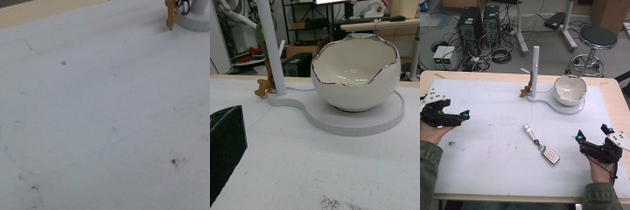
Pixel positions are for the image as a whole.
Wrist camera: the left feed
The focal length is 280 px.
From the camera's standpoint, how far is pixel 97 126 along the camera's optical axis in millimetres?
251

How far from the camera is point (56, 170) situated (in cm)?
22.1

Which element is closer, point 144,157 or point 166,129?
point 144,157

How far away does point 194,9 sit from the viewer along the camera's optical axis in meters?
0.36

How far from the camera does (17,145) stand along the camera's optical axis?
23.2 centimetres

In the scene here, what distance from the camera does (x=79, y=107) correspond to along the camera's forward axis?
265mm

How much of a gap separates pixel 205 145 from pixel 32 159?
149mm

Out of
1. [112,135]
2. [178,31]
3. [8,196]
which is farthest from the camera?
[178,31]

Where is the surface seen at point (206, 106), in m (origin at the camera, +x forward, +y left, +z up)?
(0.277, -0.100, -0.001)

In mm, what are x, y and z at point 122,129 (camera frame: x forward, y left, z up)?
(251, -16, -22)

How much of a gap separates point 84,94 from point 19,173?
0.10 m

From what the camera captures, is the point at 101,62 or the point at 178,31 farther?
the point at 178,31

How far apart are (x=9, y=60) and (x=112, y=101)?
0.12 m

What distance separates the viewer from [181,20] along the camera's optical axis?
36.2 centimetres

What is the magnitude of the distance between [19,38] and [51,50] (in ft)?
0.15

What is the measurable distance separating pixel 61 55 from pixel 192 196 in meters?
0.20

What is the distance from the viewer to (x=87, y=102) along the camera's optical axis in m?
0.27

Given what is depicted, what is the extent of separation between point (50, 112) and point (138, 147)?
0.09 m

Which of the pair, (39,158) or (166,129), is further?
(166,129)

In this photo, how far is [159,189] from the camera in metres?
0.22

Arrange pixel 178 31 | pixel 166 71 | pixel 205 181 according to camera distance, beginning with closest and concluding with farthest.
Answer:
pixel 205 181 → pixel 166 71 → pixel 178 31

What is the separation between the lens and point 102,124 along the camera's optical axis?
0.25m

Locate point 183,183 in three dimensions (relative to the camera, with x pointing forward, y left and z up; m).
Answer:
(0.222, -0.062, -0.062)
